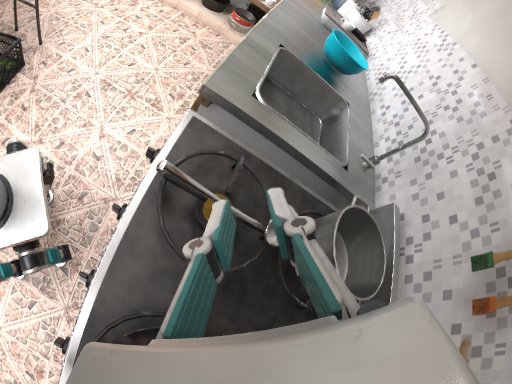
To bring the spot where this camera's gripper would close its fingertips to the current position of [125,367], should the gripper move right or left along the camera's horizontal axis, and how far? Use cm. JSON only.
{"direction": "left", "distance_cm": 2.8}

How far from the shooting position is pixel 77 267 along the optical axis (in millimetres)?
930

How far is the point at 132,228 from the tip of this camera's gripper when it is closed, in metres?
0.33

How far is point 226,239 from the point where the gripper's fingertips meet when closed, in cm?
3.1

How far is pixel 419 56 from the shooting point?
0.91 m

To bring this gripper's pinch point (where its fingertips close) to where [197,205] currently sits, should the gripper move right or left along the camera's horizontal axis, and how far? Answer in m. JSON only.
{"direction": "left", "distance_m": 0.115}

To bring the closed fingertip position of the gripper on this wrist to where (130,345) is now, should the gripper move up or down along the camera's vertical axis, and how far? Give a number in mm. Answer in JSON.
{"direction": "down", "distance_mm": 23}

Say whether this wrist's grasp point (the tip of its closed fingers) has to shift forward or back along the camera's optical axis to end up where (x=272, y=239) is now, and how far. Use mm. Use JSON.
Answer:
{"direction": "forward", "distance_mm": 335}

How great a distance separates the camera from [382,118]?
0.99 metres

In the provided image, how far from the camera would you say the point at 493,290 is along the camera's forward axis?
1.049 feet

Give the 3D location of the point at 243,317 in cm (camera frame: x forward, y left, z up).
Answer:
(47.0, 2.7, -27.2)

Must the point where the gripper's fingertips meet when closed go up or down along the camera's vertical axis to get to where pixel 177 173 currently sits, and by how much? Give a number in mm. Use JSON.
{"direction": "up", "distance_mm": 53}

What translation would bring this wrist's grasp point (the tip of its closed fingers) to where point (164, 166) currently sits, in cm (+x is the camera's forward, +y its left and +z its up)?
(23.3, 16.0, 6.5)

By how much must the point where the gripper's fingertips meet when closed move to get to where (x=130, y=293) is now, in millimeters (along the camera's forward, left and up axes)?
(196, 224, -165)

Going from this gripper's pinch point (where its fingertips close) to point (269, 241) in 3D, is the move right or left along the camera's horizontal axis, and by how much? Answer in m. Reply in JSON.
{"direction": "right", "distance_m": 0.032}

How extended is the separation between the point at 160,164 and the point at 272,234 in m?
0.27

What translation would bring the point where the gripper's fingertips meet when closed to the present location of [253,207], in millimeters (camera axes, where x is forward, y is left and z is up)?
(406, 2, -18)

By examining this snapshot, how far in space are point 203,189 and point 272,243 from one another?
0.595 feet

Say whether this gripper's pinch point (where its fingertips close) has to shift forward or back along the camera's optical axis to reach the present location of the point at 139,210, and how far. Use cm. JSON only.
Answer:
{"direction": "forward", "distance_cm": 25.6}
